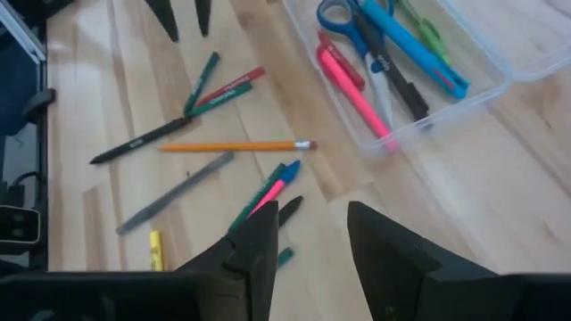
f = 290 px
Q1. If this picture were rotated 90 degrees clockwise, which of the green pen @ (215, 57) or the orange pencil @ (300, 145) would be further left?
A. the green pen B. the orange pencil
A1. B

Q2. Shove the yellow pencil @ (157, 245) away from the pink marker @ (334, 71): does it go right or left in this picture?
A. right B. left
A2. B

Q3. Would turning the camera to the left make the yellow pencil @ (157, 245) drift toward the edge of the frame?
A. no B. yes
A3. A

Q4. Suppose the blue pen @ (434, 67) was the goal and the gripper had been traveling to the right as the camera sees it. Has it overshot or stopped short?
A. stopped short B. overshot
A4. A

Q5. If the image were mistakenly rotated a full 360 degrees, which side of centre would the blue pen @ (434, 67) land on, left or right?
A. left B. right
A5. B

